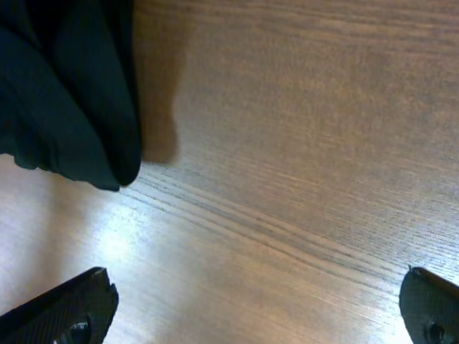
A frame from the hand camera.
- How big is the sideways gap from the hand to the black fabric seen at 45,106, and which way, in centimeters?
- Left by 17.9 centimeters
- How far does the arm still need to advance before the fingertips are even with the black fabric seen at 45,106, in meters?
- 0.186 meters
